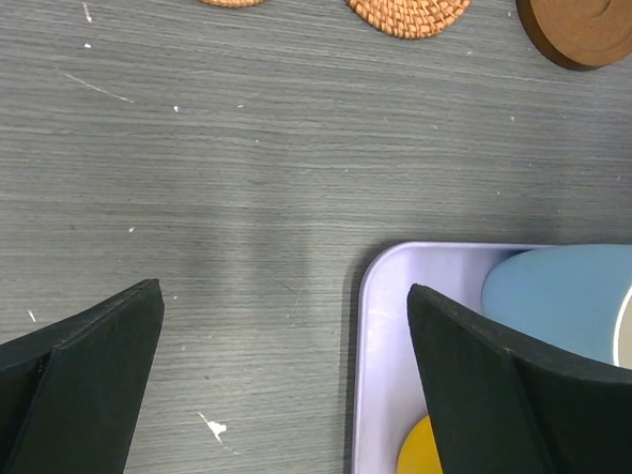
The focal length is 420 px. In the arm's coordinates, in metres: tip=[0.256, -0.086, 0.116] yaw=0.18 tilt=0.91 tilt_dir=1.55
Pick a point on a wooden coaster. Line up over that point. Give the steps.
Wooden coaster: at (579, 25)
Going straight down, the gripper lands at: (242, 273)
Offset right in the image ~ 0.229 m
Offset up in the image ~ 0.170 m
Image right, in the arm's axes = (cos(yaw), sin(yaw)) = (cos(0.18), sin(0.18)) = (0.984, 0.179)
Image up, in the arm's axes = (-sin(yaw), cos(yaw)) = (-0.179, 0.984)
Move = offset right * image right + offset up * image up = 0.229 * (0.984, 0.179) + 0.170 * (-0.179, 0.984) = (0.195, 0.208) m
New position = tip + move = (0.256, -0.086) + (0.195, 0.208) = (0.451, 0.122) m
Distance to move = sqrt(0.195**2 + 0.208**2) = 0.285 m
Lined up before moving (within 0.02 m)? 0.285 >= 0.02, so no
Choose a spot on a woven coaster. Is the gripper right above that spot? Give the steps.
Woven coaster: at (402, 11)
Going straight down, the gripper lands at: (242, 273)
Offset right in the image ~ 0.097 m
Offset up in the image ~ 0.163 m
Image right, in the arm's axes = (cos(yaw), sin(yaw)) = (cos(0.18), sin(0.18)) = (0.984, 0.179)
Image up, in the arm's axes = (-sin(yaw), cos(yaw)) = (-0.179, 0.984)
Move = offset right * image right + offset up * image up = 0.097 * (0.984, 0.179) + 0.163 * (-0.179, 0.984) = (0.066, 0.178) m
New position = tip + move = (0.256, -0.086) + (0.066, 0.178) = (0.322, 0.092) m
Distance to move = sqrt(0.066**2 + 0.178**2) = 0.190 m
Lined up (within 0.02 m)? 0.190 >= 0.02, so no
